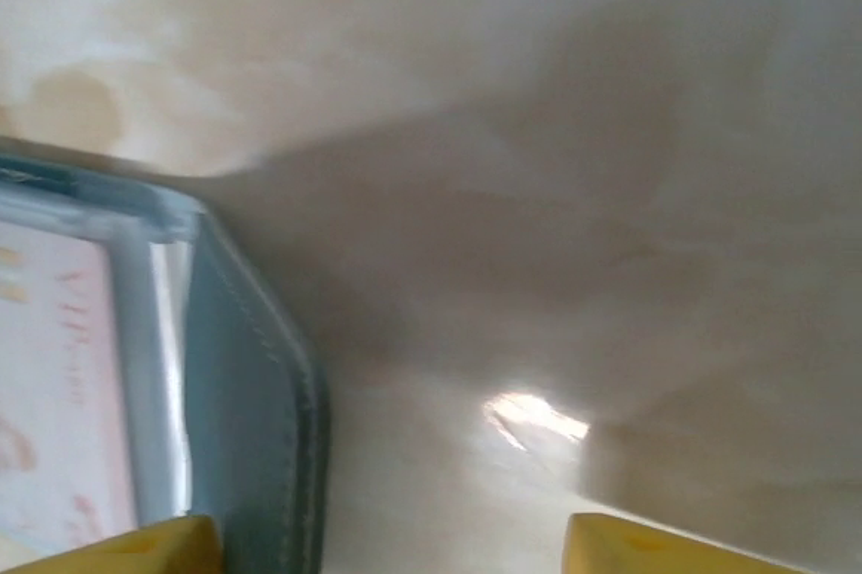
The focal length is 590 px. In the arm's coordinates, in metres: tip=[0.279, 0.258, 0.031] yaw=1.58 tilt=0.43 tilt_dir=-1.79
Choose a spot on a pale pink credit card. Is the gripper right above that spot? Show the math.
Pale pink credit card: pixel (14, 296)
Spot straight below the gripper: (438, 471)
Error right in the picture ≈ -0.104 m
Error up in the picture ≈ 0.024 m
Picture right, in the arm's axes = (cos(yaw), sin(yaw)) = (cos(1.58), sin(1.58)) = (-0.009, 1.000)
Picture up, in the arm's axes = (-sin(yaw), cos(yaw)) = (-1.000, -0.009)
Move = error right × picture right + error up × picture up = -0.104 × (-0.009, 1.000) + 0.024 × (-1.000, -0.009) = (-0.023, -0.104) m
Goal = tip + move = (0.279, 0.258) + (-0.023, -0.104) = (0.256, 0.154) m
Distance to move = √((-0.023)² + (-0.104)²) = 0.107 m
Lined up (within 0.02 m)? 0.107 ≥ 0.02, so no
